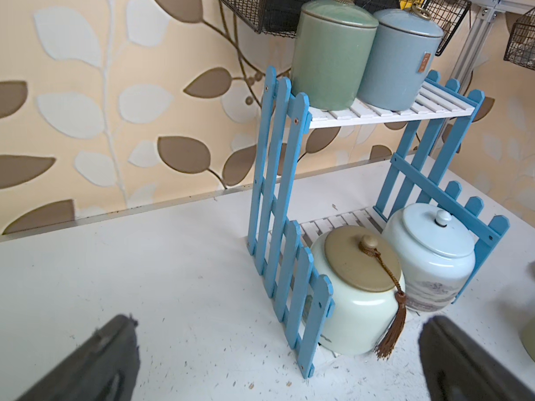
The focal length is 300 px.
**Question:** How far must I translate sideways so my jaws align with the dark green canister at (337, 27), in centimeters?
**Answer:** right 5.1 cm

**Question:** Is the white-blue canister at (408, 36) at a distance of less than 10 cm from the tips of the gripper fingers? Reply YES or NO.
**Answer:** NO

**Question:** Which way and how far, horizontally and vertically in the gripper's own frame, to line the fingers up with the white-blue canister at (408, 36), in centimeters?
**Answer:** right 13.1 cm / up 5.8 cm

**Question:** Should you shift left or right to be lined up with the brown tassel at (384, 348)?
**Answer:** right

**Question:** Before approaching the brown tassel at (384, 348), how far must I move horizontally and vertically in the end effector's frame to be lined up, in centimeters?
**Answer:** right 12.8 cm / down 27.4 cm

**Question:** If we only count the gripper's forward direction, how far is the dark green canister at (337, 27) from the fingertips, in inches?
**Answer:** 9.3 in

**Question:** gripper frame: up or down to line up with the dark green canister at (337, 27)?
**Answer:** up

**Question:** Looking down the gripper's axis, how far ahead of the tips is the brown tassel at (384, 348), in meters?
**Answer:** 0.169 m

